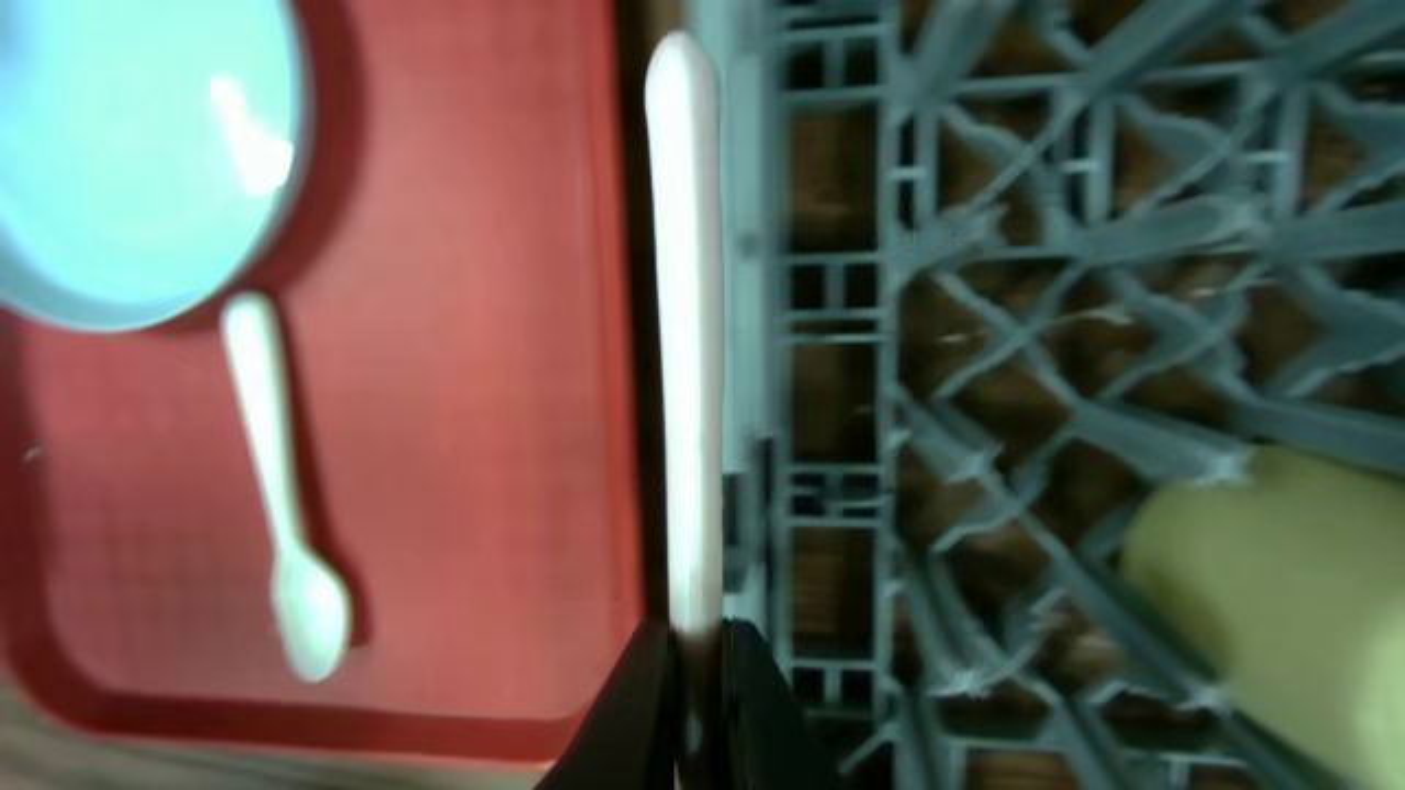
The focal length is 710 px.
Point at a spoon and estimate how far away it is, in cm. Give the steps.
Position in the image: (310, 589)
Endpoints: (235, 298), (329, 674)
Size in pixels = sqrt((329 - 235)**2 + (674 - 298)**2) = 388 px
True size ~ 16.0 cm
Depth = focal length * true size / size in pixels = 710 * 16.0 / 388 = 29.3 cm
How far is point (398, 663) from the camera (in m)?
0.30
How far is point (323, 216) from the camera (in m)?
0.28
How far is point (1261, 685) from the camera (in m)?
0.18
